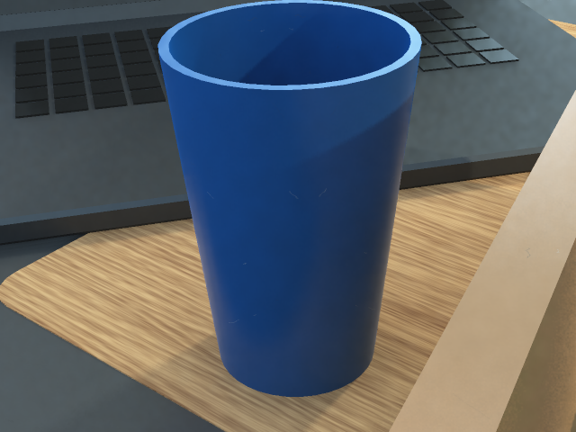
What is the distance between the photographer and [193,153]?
0.271m

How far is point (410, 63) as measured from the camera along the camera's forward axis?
261 mm

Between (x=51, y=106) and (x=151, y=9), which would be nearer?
(x=51, y=106)

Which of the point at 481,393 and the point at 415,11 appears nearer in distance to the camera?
the point at 481,393

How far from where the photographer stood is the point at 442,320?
0.341 metres

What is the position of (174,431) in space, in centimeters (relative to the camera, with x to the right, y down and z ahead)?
(-3.5, 6.5, 29.6)

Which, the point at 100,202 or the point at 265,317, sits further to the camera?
the point at 100,202

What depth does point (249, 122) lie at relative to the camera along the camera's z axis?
0.252m

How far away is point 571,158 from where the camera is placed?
0.596 feet

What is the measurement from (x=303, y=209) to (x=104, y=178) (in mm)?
171

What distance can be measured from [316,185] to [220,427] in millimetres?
85

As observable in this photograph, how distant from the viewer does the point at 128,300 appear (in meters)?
0.357

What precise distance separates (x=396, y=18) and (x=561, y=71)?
0.245 meters

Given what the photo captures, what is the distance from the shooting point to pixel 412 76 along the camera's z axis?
0.877ft

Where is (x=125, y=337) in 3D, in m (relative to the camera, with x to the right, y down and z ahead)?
(-0.056, 0.042, 0.337)

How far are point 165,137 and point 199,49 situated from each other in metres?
0.157

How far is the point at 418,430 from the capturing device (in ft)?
0.390

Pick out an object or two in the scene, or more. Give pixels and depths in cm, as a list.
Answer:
- cup [292, 178]: 26.0 cm
